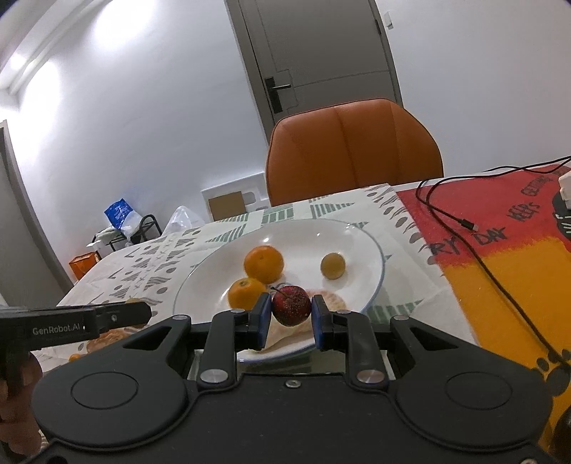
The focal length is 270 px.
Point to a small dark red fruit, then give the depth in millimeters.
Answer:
(290, 304), 127 millimeters

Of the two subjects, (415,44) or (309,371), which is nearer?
(309,371)

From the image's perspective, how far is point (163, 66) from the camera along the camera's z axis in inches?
52.62

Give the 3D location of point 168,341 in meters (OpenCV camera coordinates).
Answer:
(-0.038, 0.032, 0.070)

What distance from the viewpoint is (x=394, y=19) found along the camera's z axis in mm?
1015

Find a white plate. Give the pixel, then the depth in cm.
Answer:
[360, 246], 25.8 cm

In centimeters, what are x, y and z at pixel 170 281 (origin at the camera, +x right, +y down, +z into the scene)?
(-17.3, 6.5, 34.5)

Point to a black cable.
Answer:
[474, 246]

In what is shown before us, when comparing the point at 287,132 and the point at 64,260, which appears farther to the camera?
the point at 64,260

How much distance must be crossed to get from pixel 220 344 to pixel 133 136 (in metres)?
1.999

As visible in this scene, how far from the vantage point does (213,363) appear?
2.39 inches

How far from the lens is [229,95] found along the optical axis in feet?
4.756

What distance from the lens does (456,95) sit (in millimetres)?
822

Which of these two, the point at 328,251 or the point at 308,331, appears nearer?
the point at 308,331

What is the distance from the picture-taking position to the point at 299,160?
25.99 inches

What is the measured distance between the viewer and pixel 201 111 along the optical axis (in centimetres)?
149.3

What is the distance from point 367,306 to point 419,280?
2.84 inches

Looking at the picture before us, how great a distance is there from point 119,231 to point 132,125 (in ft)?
2.644

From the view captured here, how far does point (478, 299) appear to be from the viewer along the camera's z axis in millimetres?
191

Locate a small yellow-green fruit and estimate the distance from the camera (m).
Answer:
(332,265), 0.258 m

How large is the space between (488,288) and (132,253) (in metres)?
0.620
